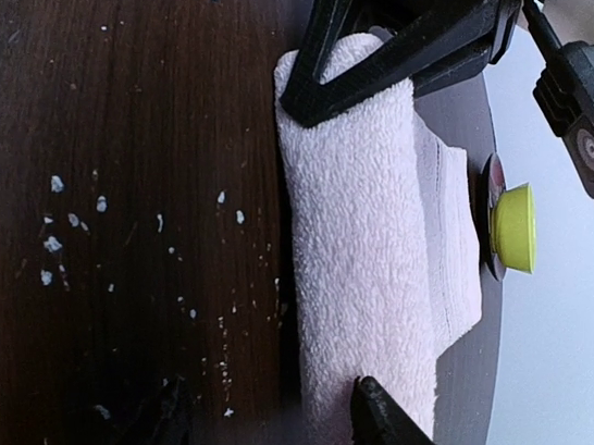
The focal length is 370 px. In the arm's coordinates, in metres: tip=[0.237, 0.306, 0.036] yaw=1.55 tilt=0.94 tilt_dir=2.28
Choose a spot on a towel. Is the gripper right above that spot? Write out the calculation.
Towel: at (369, 307)
Where the gripper would land: (216, 376)
Error right in the image ~ 0.030 m
Error up in the image ~ 0.023 m
Image right, in the arm's axes = (cos(yaw), sin(yaw)) = (cos(1.55), sin(1.55)) = (0.021, 1.000)
Image up, in the arm's axes = (-sin(yaw), cos(yaw)) = (-1.000, 0.021)
Move = error right * image right + error up * image up = 0.030 * (0.021, 1.000) + 0.023 * (-1.000, 0.021) = (-0.022, 0.030) m
Target = tip + move = (0.237, 0.306) + (-0.022, 0.030) = (0.215, 0.336) m
Length of the move = sqrt((-0.022)**2 + 0.030**2) = 0.037 m
Lined up (within 0.02 m)? 0.037 >= 0.02, so no
